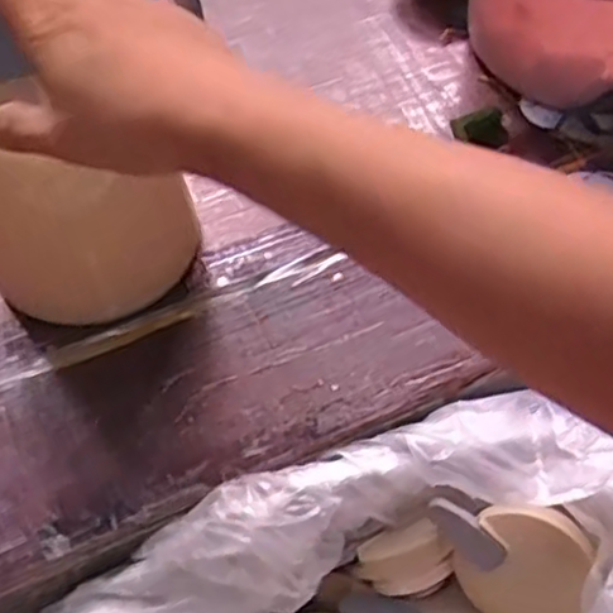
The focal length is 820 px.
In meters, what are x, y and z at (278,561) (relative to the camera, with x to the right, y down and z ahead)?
(-0.015, 0.143, 0.463)

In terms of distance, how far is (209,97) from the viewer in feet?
1.013

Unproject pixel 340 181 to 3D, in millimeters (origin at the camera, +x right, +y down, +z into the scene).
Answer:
(12, -44, 291)

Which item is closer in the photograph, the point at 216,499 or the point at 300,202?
the point at 300,202

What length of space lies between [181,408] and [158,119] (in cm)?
24.6

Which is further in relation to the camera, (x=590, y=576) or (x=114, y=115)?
(x=590, y=576)

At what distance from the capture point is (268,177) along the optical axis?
308 millimetres

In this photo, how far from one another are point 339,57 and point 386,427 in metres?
0.345

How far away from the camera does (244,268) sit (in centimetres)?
57.8

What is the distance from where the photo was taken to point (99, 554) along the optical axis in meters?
0.479

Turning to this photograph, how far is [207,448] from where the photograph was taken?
505mm

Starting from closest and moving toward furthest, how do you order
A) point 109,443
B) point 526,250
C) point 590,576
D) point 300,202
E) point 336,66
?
1. point 526,250
2. point 300,202
3. point 590,576
4. point 109,443
5. point 336,66

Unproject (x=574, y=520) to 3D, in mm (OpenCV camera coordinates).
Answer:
(158, 126, 474)

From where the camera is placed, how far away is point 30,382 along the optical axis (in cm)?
53.5

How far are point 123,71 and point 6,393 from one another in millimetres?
278

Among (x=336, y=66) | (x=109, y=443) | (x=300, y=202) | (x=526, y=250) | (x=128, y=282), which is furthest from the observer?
(x=336, y=66)

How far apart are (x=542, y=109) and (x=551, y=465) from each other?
30.2 cm

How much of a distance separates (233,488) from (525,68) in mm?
388

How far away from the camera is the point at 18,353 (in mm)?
549

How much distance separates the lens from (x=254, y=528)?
0.458m

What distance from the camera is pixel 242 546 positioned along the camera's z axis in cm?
45.7

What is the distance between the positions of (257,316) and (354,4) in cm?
33.9
